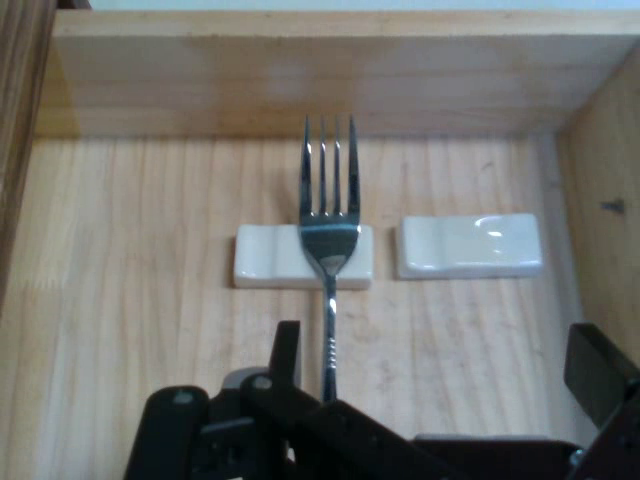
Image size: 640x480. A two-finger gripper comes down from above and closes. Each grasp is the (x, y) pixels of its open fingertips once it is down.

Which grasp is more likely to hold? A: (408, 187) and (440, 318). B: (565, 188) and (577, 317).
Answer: A

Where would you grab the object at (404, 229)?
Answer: [[461, 205], [471, 296]]

